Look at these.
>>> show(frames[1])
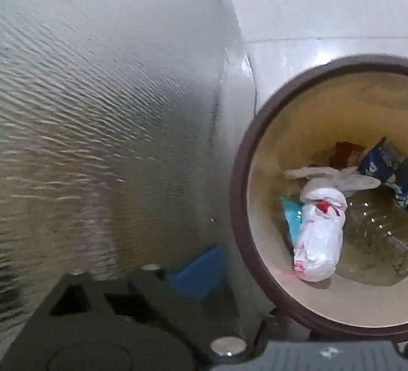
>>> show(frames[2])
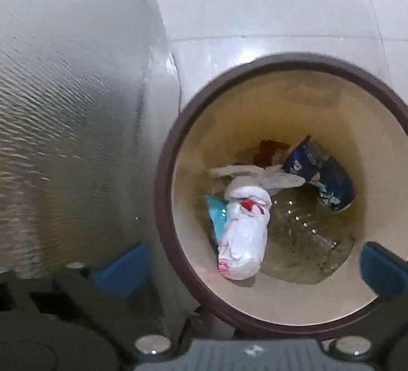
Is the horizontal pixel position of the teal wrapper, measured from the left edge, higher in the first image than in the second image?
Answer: yes
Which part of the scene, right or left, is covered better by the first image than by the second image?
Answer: left
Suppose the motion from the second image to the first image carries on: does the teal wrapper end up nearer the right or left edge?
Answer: right
